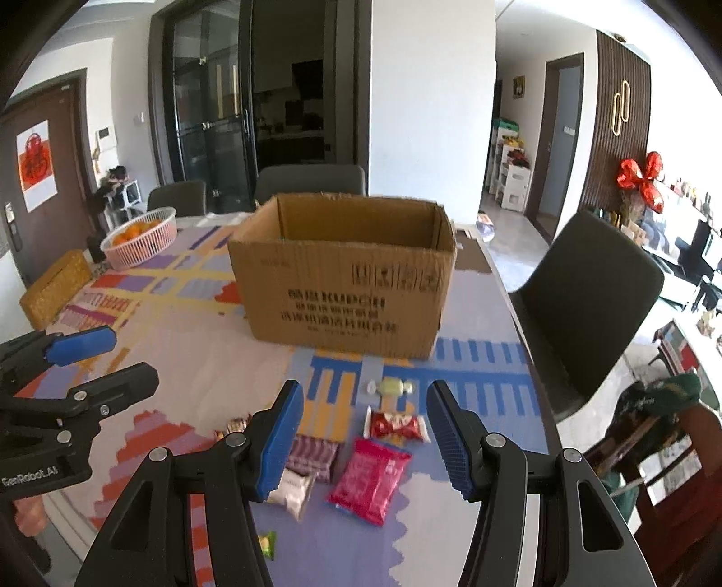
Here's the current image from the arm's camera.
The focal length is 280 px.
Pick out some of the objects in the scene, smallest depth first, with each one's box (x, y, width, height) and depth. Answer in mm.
1. red wrapped candy: [326, 438, 85, 88], 209 mm
2. purple striped snack packet: [286, 435, 55, 48], 230 mm
3. brown wrapped candy: [226, 414, 26, 21], 242 mm
4. red wrapped candy: [363, 406, 67, 36], 247 mm
5. cardboard box: [228, 194, 228, 165], 256 mm
6. pink plastic basket: [100, 207, 77, 64], 506 mm
7. dark gray chair: [510, 212, 153, 210], 541 mm
8. dark gray chair: [254, 164, 112, 41], 769 mm
9. dark gray chair: [147, 180, 60, 37], 786 mm

